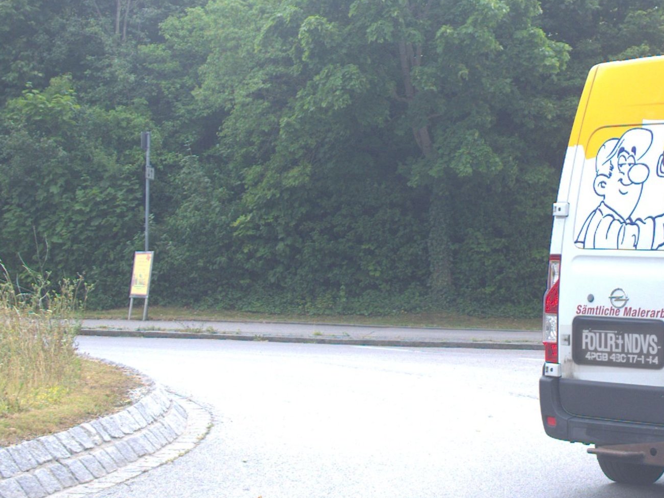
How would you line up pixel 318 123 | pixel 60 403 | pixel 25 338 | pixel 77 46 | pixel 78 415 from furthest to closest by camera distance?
pixel 77 46 > pixel 318 123 > pixel 25 338 > pixel 60 403 > pixel 78 415

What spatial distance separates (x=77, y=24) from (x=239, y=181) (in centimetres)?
503

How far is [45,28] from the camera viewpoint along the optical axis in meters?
37.1

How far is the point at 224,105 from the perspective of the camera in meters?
34.7

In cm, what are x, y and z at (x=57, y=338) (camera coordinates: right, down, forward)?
(-209, 68, 1337)

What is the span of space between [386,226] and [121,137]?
598cm

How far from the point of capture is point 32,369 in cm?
1275

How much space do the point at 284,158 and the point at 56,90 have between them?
217 inches

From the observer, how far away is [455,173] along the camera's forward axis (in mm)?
29558

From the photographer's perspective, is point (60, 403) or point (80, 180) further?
point (80, 180)

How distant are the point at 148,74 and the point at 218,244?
4.11 metres

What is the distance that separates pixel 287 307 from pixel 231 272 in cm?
135

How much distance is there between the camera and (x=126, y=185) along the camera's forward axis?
109 ft

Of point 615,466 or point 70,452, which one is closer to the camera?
point 615,466

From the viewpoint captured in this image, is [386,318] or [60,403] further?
[386,318]

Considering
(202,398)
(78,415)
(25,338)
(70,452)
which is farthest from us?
(202,398)

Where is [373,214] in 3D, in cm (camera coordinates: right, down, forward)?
(77, -63, 3208)

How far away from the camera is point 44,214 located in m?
33.8

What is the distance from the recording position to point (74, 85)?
1357 inches

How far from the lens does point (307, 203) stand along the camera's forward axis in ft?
105

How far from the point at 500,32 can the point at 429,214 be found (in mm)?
4836

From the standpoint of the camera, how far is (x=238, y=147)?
33.9 metres

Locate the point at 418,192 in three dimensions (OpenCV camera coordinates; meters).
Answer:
(1.59, -1.03, 31.96)
